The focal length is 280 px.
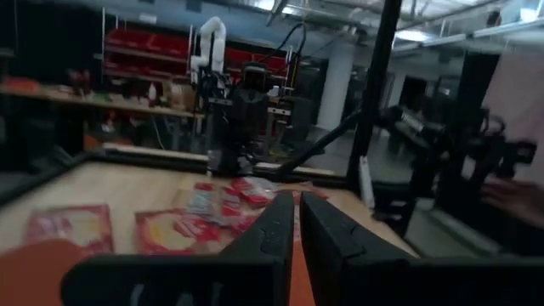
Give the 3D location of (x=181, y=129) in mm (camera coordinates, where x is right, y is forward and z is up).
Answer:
(-1116, 3319, 314)

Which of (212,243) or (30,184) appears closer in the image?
(212,243)

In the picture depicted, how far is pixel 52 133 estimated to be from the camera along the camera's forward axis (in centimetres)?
250.6

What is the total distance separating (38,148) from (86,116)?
511mm

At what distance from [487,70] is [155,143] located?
3.599m

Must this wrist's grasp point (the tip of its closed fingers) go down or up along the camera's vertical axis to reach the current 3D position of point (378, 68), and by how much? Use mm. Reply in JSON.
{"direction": "up", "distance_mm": 252}

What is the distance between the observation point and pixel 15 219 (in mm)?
418

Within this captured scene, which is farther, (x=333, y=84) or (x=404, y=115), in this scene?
(x=333, y=84)

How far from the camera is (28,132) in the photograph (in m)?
2.485

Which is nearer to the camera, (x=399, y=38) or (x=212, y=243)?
(x=212, y=243)

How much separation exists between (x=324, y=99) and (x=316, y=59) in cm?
77.0

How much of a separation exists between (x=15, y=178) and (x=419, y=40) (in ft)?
19.906

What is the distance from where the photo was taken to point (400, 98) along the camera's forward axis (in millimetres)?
5229

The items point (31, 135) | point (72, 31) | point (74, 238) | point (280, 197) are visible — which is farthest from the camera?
point (72, 31)

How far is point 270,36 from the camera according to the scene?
4990 mm

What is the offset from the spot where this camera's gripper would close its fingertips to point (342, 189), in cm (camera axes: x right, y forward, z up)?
(19.7, 72.7, -8.5)

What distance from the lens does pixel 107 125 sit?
277.2 cm

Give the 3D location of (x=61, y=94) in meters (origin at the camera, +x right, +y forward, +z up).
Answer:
(-2.077, 2.662, 0.596)

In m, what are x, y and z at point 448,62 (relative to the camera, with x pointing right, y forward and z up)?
(3.153, 4.922, 1.684)

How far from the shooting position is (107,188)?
57.9 cm

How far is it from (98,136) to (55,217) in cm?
272.9

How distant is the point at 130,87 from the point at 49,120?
917 millimetres

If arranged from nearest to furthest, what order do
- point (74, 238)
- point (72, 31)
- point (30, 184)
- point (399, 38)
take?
point (74, 238), point (30, 184), point (72, 31), point (399, 38)

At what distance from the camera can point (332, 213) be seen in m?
0.081

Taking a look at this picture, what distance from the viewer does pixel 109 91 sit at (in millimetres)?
3203

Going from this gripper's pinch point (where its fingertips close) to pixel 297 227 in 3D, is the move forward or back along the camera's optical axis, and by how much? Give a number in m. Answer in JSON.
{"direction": "forward", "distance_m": 0.416}

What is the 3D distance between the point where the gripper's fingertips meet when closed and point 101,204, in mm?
510
